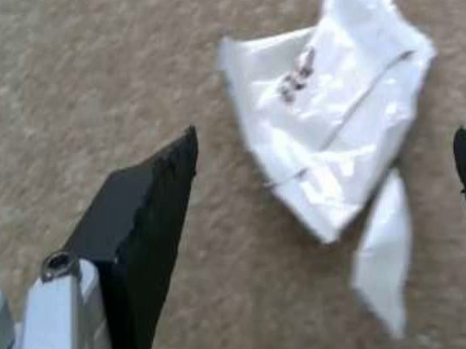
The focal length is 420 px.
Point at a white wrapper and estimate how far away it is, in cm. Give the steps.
Pixel: (324, 93)
Edge pixels: (257, 160), (406, 22)
Span in the image = √((406 − 257)² + (160 − 22)²) = 203 px
Physical span ≈ 7.4 cm
Distance from the camera = focal length × physical span / span in the image = 420 × 7.4 / 203 = 15.3 cm
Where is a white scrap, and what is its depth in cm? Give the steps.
Pixel: (385, 252)
Edge pixels: (377, 315), (388, 174)
Span in the image = √((388 − 377)² + (315 − 174)²) = 141 px
Physical span ≈ 4.1 cm
Distance from the camera = focal length × physical span / span in the image = 420 × 4.1 / 141 = 12.2 cm
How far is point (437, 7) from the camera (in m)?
0.185
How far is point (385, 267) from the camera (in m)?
0.113
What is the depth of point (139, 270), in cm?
9.3
